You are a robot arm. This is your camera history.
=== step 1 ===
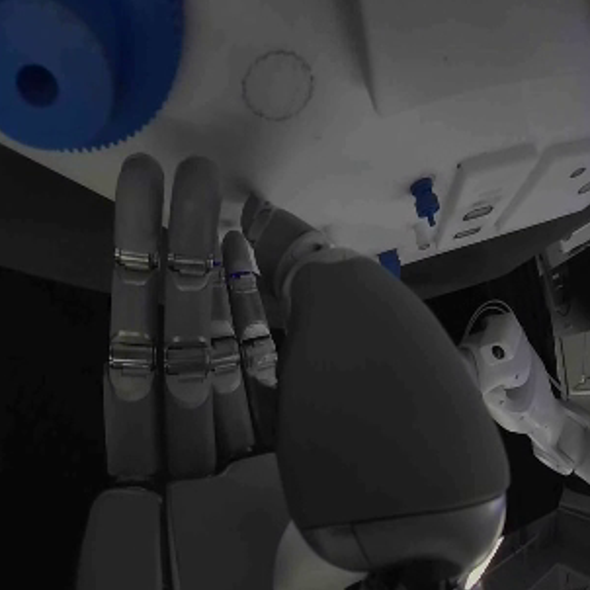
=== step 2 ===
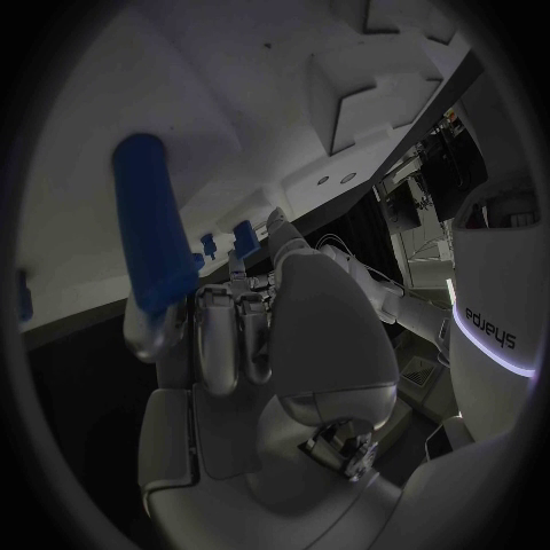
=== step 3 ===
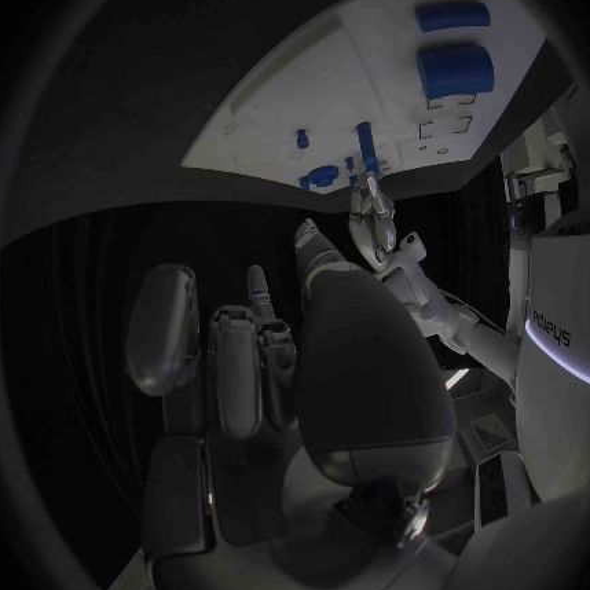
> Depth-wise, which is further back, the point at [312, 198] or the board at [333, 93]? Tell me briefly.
I think the point at [312, 198].
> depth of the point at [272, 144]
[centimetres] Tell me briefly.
21.4 cm or so.
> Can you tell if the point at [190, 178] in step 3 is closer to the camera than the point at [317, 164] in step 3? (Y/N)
Y
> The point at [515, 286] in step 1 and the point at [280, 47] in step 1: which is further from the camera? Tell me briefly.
The more distant is the point at [515, 286] in step 1.
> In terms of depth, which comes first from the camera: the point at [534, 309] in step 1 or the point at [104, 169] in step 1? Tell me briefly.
The point at [104, 169] in step 1 is nearer.
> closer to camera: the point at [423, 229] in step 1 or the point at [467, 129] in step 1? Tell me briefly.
Going with the point at [467, 129] in step 1.
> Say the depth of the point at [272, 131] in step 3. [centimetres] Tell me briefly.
Looks like 16.5 cm.
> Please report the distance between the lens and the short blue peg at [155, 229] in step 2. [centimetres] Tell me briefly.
It's about 2.9 cm away.
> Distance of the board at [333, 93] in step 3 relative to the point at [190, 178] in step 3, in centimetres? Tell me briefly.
They're about 23.2 cm apart.
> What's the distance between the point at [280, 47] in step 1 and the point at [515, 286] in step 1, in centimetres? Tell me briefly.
Around 154.0 cm.
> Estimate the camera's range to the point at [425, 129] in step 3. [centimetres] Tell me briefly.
Depth: 15.5 cm.
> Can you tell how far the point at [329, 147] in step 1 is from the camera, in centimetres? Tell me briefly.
It's about 10.4 cm away.
